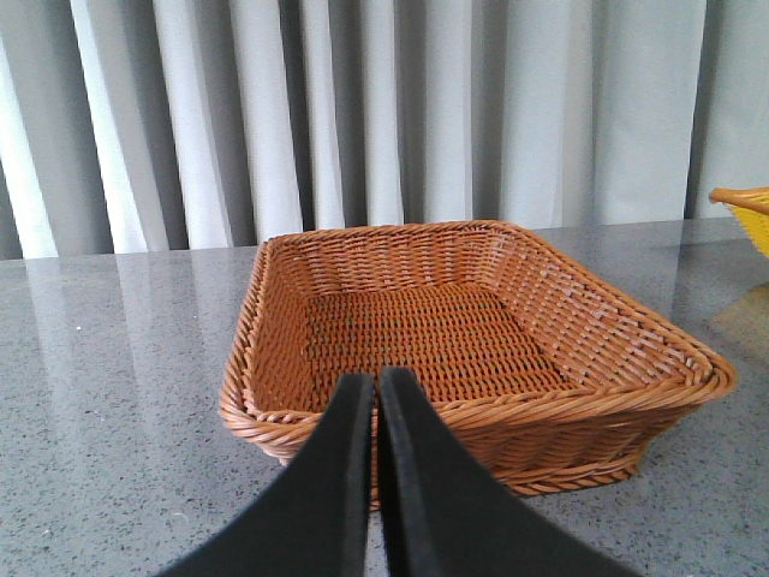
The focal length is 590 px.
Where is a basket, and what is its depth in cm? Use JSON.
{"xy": [550, 373], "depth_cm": 38.9}
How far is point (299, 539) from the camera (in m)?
0.063
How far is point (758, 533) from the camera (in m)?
0.264
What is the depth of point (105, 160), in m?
0.713
